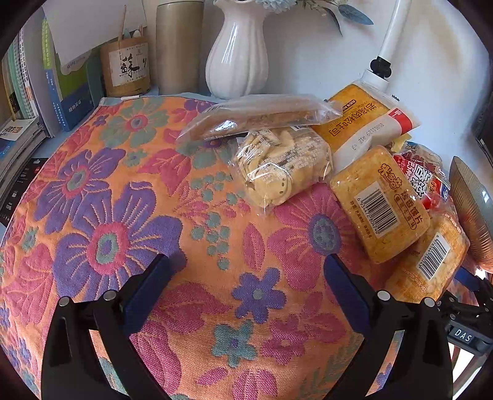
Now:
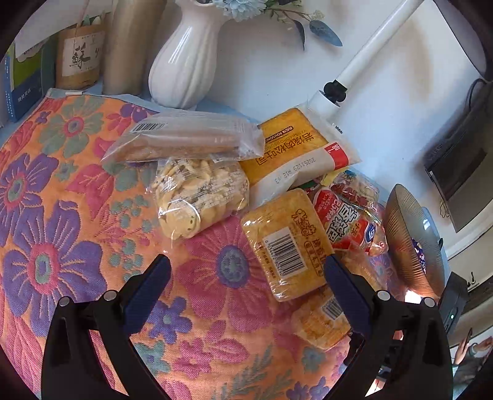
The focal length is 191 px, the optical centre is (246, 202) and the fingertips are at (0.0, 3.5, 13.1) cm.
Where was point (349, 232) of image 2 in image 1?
[427, 191]
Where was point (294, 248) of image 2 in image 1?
[385, 203]
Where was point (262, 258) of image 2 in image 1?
[357, 217]
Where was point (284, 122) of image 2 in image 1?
[346, 97]
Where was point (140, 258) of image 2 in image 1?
[227, 229]
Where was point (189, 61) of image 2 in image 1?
[243, 54]
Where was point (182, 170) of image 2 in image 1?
[266, 139]
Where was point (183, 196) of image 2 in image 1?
[271, 161]
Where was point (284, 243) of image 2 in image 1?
[376, 199]
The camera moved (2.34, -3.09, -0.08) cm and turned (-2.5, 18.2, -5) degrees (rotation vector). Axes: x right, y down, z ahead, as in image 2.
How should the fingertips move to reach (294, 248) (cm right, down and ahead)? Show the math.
Match in image 1: (385, 203)
Lens distortion: significant, but it mostly cancels in the depth
Corrected for the turn = (385, 203) rotated by (2.5, -18.2, 5) degrees = (307, 203)
Disparity in y = 203 − 248 = -45 px
Pixels from centre = 203 − 202 = 1 px
Depth = (focal length × move down − pixels from centre × move ahead) / disparity = (191 × (-3.09) − 1 × (-0.08)) / (-45) = (-590.19 − (-0.08)) / (-45) = -590.11 / (-45) = 13.1 cm
Right of the camera ≈ 3.4 cm
Down from the camera ≈ 3.3 cm
Offset = (right, down, depth) − fingertips = (3.4, 3.3, 13.1) − (0.0, 3.5, 13.1) = (3.4, -0.2, 0.0) cm
Between the fingers? maybe
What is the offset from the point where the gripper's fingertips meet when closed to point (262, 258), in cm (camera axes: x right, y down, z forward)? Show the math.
Match in image 1: (357, 217)
Lens distortion: significant, but it mostly cancels in the depth
Corrected for the turn = (357, 217) rotated by (2.5, -18.2, 5) degrees = (285, 213)
Disparity in y = 213 − 258 = -45 px
Pixels from centre = 213 − 202 = 11 px
Depth = (focal length × move down − pixels from centre × move ahead) / disparity = (191 × (-3.09) − 11 × (-0.08)) / (-45) = (-590.19 − (-0.88)) / (-45) = -589.31 / (-45) = 13.1 cm
Right of the camera ≈ 1.2 cm
Down from the camera ≈ 4.0 cm
Offset = (right, down, depth) − fingertips = (1.2, 4.0, 13.1) − (0.0, 3.5, 13.1) = (1.2, 0.5, 0.0) cm
Between the fingers? yes
